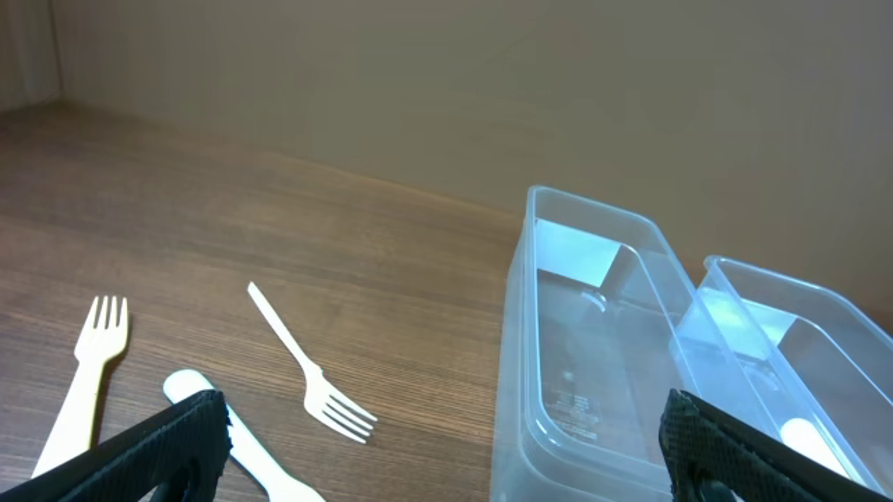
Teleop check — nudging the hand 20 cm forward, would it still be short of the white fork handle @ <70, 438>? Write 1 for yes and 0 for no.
0
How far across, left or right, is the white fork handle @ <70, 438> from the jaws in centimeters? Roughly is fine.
19 cm to the left.
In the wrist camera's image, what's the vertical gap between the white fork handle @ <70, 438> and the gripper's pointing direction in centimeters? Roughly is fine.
12 cm down.
